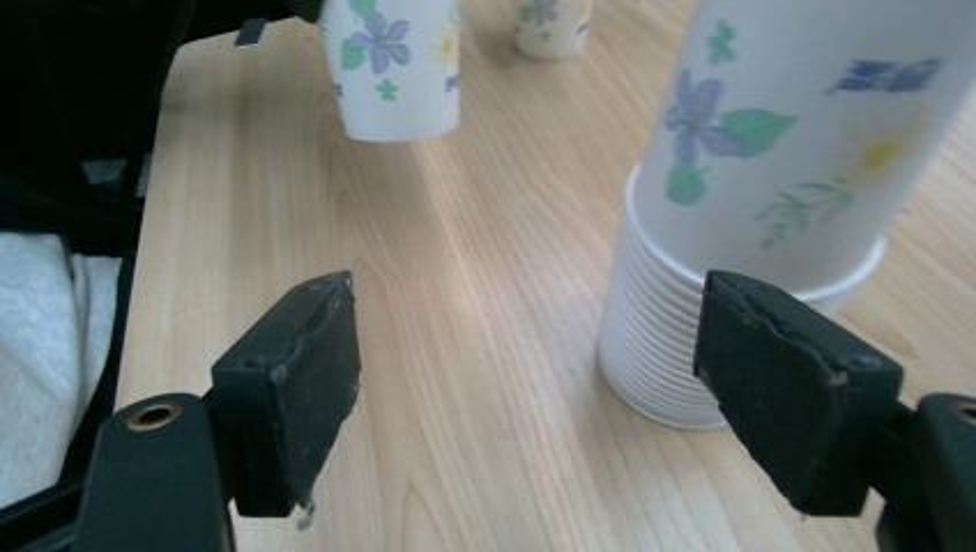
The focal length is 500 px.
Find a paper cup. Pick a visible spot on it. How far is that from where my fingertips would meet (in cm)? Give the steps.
Where the fingertips would meet: at (526, 304), depth ≈ 11.2 cm
Paper cup: at (392, 37), depth ≈ 19.3 cm
Forward = object depth − fingertip depth = 19.3 − 11.2 = 8.1 cm
Right of the fingertips ≈ -4.5 cm
Down from the fingertips ≈ -9.8 cm
Total distance = √(forward² + right² + down²) = √(8.1² + (-4.5)² + (-9.8)²) = 13.5 cm
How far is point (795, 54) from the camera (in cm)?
9.3
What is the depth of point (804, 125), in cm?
10.0
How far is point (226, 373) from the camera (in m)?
0.07
